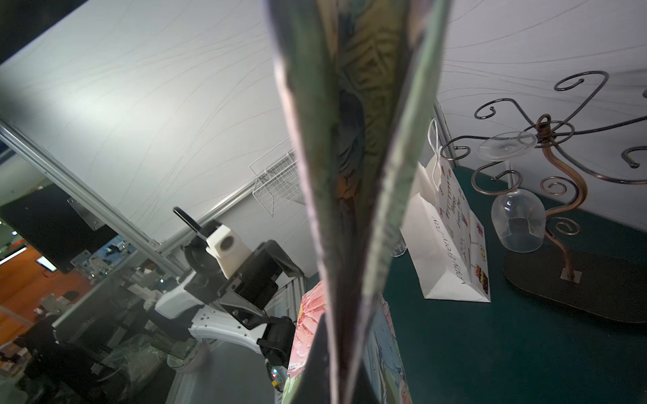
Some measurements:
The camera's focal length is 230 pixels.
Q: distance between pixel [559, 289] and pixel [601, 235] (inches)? ~6.5 inches
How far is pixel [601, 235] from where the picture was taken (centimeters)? ~47.5 centimeters
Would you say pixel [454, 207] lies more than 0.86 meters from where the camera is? Nope
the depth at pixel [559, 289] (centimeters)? ~43.0 centimeters
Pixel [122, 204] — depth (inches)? ~26.6 inches
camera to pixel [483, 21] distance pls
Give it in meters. ~0.496 meters
